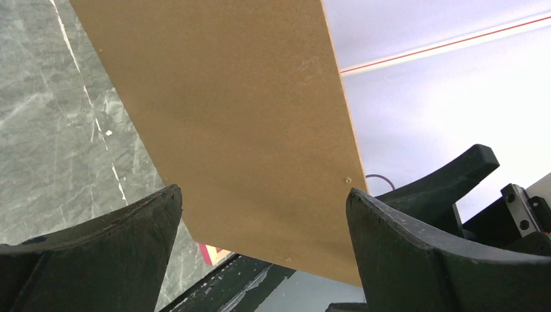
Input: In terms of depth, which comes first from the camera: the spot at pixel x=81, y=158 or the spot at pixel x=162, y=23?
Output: The spot at pixel x=162, y=23
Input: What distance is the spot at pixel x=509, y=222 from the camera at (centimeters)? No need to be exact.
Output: About 19 centimeters
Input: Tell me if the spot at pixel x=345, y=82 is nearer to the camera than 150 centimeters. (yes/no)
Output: Yes
